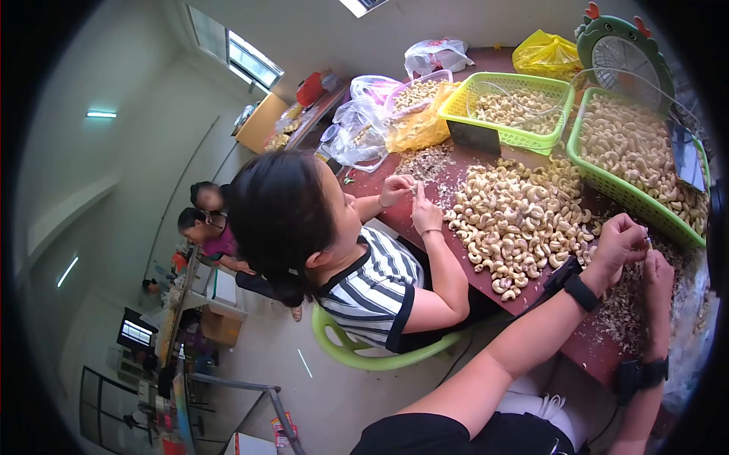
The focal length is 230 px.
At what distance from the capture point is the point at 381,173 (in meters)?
0.71

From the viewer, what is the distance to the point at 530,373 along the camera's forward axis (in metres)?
0.32

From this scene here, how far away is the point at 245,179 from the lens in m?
0.26

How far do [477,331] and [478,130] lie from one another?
514 millimetres

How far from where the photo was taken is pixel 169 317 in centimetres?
195.9

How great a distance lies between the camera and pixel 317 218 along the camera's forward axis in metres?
0.29

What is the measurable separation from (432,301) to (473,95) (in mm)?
594

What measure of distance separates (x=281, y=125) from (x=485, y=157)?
1963 mm

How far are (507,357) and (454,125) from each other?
553mm

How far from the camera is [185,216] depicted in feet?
4.01

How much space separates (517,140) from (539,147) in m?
0.06

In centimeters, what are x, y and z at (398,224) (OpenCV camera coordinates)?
(6.7, -3.4, 57.1)

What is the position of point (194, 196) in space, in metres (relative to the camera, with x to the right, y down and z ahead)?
(-1.114, -0.265, 1.144)

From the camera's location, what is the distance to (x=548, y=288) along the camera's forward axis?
0.28 metres

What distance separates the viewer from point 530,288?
31.7 centimetres

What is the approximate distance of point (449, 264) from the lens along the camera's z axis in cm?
39.9

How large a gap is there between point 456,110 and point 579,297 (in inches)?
21.79

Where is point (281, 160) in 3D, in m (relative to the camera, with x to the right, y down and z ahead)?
(-0.114, -0.100, 0.272)
